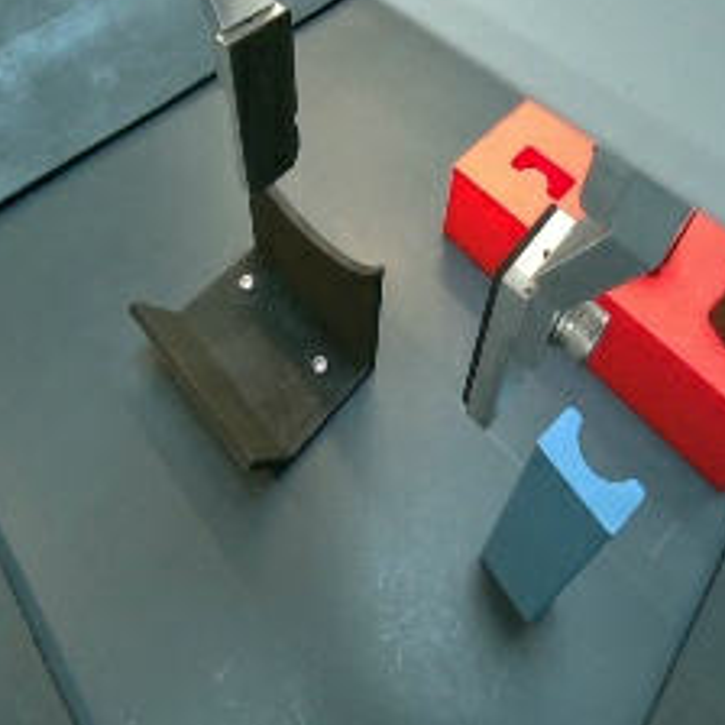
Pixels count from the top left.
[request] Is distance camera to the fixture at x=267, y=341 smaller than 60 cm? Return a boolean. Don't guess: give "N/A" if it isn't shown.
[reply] true
